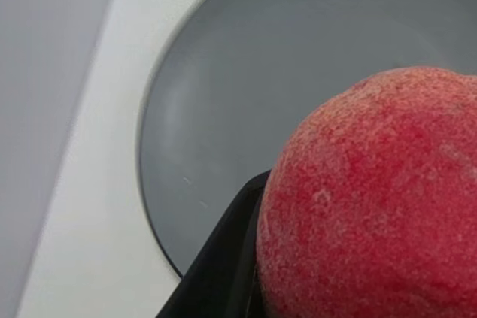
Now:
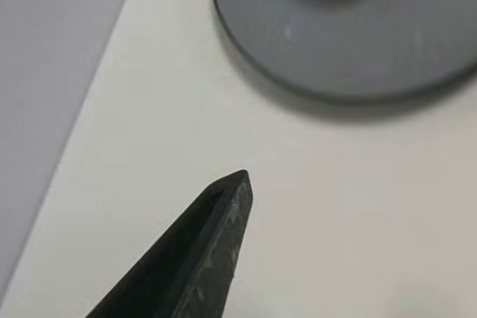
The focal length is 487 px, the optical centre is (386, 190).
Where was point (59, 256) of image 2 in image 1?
out of view
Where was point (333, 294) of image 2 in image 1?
out of view
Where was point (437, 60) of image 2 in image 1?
hidden
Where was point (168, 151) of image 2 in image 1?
out of view
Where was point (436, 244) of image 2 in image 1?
out of view
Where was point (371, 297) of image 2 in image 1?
out of view
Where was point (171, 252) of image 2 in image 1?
on the gripper
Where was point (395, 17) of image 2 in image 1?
hidden
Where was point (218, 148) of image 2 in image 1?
out of view
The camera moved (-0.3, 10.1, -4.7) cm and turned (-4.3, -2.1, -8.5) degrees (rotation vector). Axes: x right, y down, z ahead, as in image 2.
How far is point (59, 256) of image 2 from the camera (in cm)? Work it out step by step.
In image 1: out of view, so can't triangulate
Depth ~ 34.0 cm
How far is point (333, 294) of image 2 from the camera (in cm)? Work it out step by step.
In image 1: out of view, so can't triangulate
Depth ~ 29.0 cm
